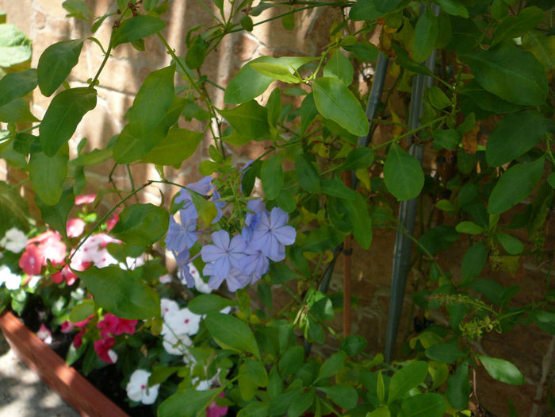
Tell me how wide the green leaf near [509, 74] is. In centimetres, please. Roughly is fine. 3 cm.
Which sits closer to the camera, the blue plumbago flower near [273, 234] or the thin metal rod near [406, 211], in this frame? The blue plumbago flower.
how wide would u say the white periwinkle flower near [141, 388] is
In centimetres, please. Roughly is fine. 4 cm.
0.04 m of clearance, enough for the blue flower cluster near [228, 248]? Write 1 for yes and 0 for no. 0
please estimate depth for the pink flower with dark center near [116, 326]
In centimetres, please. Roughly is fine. 87 cm.
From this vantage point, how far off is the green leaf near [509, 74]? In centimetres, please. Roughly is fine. 45 cm.
